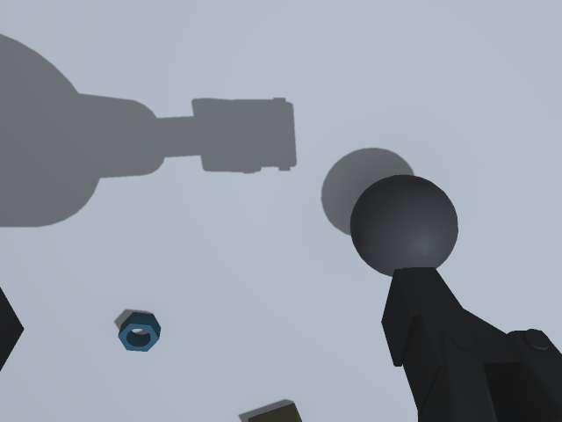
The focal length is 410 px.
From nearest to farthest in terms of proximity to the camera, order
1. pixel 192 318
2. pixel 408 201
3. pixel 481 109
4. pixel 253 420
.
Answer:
pixel 408 201, pixel 481 109, pixel 192 318, pixel 253 420

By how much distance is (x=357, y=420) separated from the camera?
250mm

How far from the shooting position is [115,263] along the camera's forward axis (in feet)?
0.594

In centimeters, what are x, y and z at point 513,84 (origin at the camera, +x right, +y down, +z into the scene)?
(9.9, -5.4, 17.2)

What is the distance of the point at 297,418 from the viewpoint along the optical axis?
0.224 m

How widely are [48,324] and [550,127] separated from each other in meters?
0.247

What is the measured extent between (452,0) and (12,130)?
0.567 feet

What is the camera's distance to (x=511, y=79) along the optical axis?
17.1 cm

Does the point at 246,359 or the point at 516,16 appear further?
the point at 246,359

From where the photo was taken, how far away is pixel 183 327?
20.1 centimetres

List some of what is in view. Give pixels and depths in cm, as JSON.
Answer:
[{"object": "nut", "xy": [136, 338], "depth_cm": 19.6}, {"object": "ball", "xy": [403, 224], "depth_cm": 14.8}]

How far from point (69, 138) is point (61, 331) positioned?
0.310 ft

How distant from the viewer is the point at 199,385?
0.219 m

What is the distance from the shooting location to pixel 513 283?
8.68 inches

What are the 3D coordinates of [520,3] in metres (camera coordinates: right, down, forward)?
(0.093, -0.081, 0.159)

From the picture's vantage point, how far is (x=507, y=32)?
0.534 ft

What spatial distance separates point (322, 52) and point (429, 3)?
44mm

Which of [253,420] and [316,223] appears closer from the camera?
[316,223]
